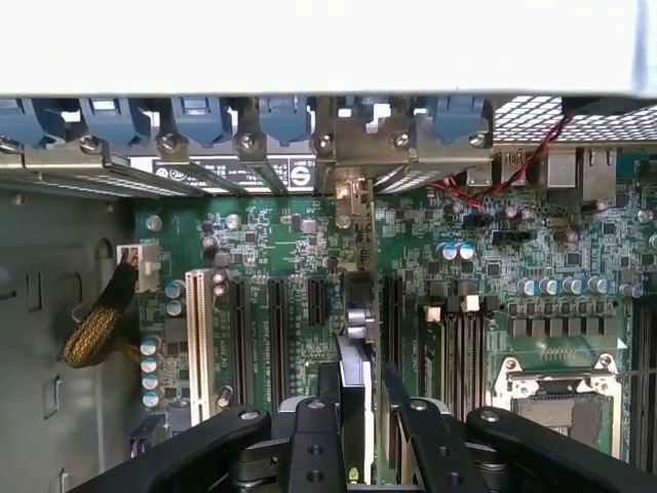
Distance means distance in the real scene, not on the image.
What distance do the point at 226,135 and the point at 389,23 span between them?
0.050m

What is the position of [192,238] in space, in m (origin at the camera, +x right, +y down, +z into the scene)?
(-0.072, -0.007, 0.214)

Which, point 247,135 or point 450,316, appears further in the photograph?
point 450,316

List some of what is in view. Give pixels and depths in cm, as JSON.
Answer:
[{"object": "blue retainer clips", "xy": [282, 118], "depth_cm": 9.4}, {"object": "CPU socket", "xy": [559, 401], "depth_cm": 22.5}, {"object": "gpu", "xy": [354, 354], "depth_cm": 14.3}]

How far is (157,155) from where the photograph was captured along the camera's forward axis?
10.8cm

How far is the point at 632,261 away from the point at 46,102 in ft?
0.901

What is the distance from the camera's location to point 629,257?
225 mm

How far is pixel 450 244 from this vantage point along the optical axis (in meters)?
0.215

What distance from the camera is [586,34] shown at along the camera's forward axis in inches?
2.58

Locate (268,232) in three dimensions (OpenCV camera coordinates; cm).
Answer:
(-3.1, -1.0, 21.5)

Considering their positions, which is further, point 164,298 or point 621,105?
point 164,298

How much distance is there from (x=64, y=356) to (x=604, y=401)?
272 mm

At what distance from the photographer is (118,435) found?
201mm

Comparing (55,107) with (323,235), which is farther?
(323,235)

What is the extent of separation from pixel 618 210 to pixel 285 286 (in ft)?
0.622

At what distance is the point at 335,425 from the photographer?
9.5 cm

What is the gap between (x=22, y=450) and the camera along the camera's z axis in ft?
0.455

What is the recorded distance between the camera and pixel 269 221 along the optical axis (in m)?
0.215
